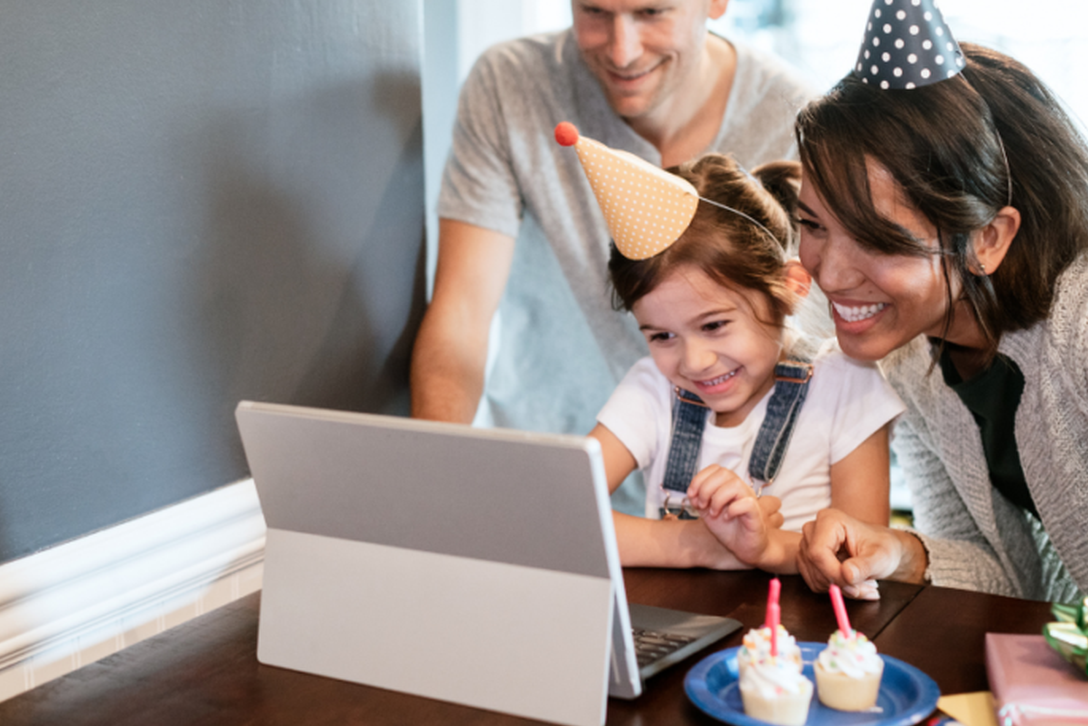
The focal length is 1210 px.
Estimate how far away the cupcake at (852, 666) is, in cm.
90.1
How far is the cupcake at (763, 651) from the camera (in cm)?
90.5
